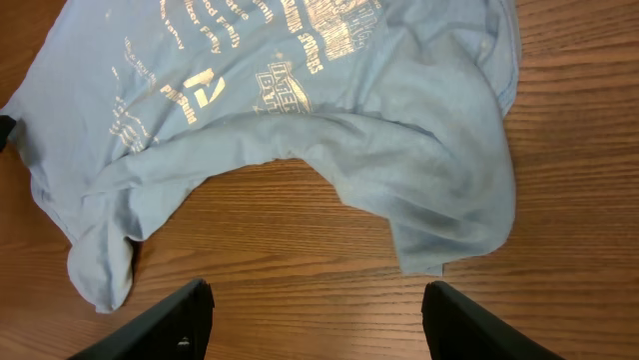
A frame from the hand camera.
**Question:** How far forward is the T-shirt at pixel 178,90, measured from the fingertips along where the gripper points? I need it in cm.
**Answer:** 29 centimetres.

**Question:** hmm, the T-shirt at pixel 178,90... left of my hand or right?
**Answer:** Left, judging by the image.

